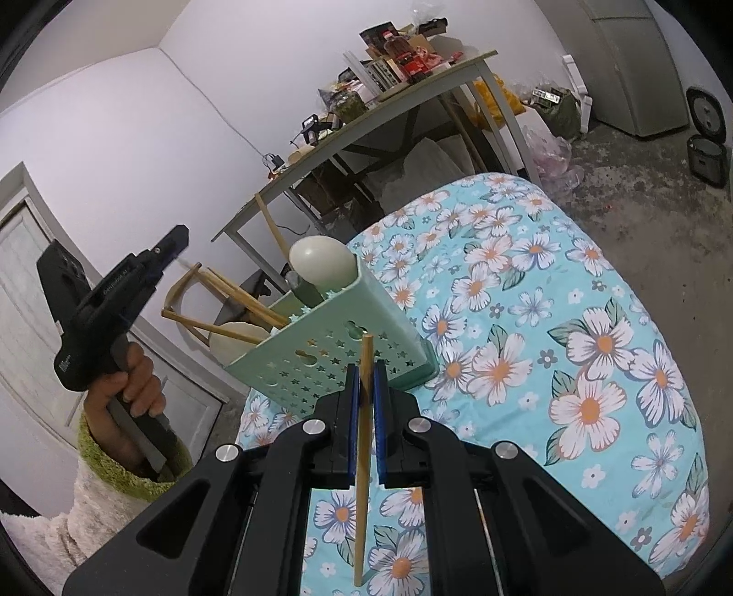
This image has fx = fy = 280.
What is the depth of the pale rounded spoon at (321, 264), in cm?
23.7
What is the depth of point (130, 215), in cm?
110.7
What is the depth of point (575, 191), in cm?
94.9
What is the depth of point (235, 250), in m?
1.670
